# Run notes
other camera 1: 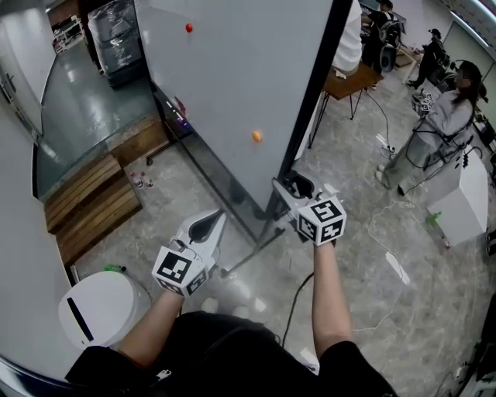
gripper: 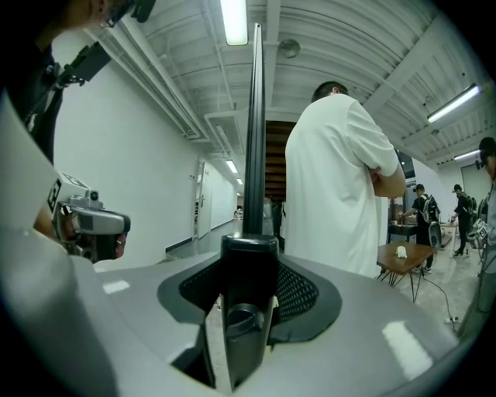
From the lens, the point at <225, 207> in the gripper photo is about 4.19 metres away.
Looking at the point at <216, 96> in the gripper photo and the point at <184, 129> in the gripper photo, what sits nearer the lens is the point at <216, 96> in the gripper photo.
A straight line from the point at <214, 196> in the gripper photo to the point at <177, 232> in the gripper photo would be 1.88 metres long.
